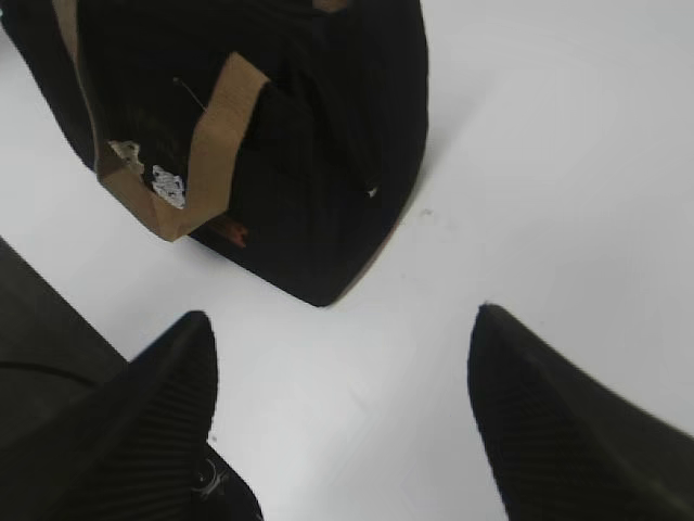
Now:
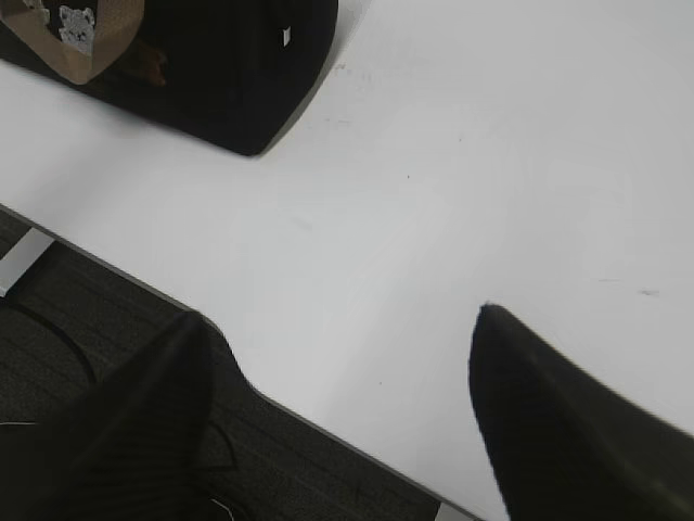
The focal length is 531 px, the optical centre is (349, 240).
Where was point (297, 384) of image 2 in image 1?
out of view
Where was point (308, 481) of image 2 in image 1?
out of view
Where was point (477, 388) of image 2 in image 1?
on the gripper
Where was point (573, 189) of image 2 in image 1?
hidden
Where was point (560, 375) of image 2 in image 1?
on the gripper
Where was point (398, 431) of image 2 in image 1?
out of view
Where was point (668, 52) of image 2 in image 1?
out of view
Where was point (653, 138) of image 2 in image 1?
out of view
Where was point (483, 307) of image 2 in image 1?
on the gripper
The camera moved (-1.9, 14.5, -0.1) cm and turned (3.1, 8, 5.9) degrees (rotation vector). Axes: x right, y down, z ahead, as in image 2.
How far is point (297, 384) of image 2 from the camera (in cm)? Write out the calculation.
Same point in image 1: out of view, so can't triangulate
Depth ≈ 28.4 cm
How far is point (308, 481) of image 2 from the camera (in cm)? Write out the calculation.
Same point in image 1: out of view, so can't triangulate
Depth ≈ 83.6 cm
